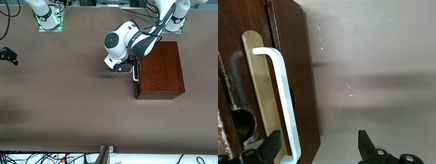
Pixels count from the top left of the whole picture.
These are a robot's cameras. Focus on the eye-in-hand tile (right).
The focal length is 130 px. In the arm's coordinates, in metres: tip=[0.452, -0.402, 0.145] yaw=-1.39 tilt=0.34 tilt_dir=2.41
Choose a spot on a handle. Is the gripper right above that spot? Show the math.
Handle: pixel (282, 92)
Spot straight below the gripper: (341, 91)
Offset right in the picture ≈ -0.042 m
Offset up in the picture ≈ 0.052 m
Picture right, in the arm's axes = (cos(yaw), sin(yaw)) = (cos(-1.39), sin(-1.39)) = (0.180, -0.984)
Picture up, in the arm's axes = (-sin(yaw), cos(yaw)) = (0.984, 0.180)
Move = offset right × picture right + offset up × picture up = -0.042 × (0.180, -0.984) + 0.052 × (0.984, 0.180) = (0.044, 0.051) m
Goal = tip + move = (0.452, -0.402) + (0.044, 0.051) = (0.496, -0.351) m
Length of the move = √(0.044² + 0.051²) = 0.067 m
Lined up (within 0.02 m)? 0.067 ≥ 0.02, so no
